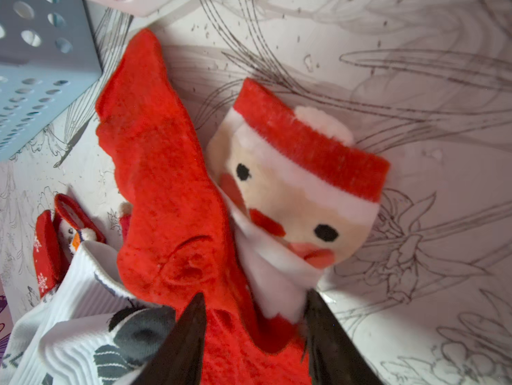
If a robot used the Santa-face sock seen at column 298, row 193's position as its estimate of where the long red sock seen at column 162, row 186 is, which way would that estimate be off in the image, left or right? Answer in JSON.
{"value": "right"}
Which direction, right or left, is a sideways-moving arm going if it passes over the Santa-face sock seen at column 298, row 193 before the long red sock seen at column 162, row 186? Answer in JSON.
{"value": "left"}
